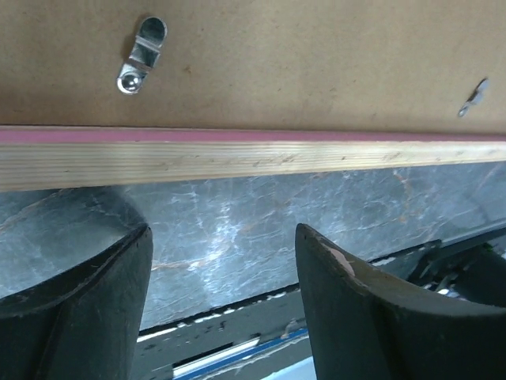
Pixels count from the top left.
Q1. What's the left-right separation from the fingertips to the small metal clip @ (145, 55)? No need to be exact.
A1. Left by 2 centimeters

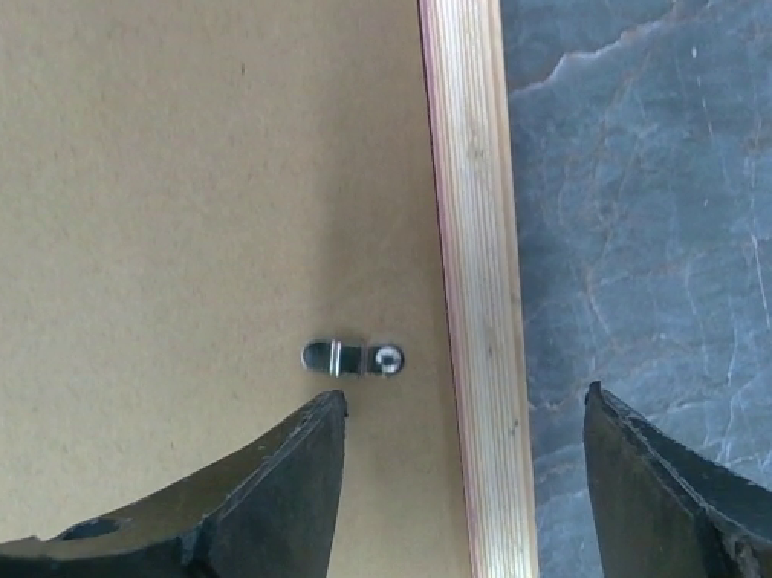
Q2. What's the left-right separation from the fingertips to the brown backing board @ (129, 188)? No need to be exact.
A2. Left by 7 centimeters

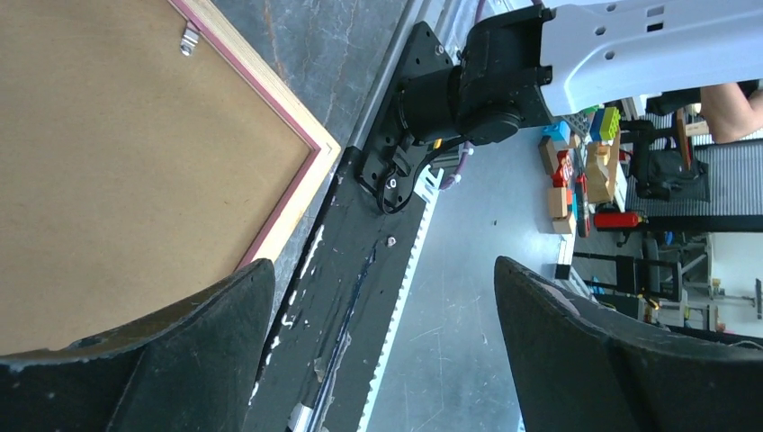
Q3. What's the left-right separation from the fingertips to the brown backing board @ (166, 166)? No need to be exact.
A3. Left by 13 centimeters

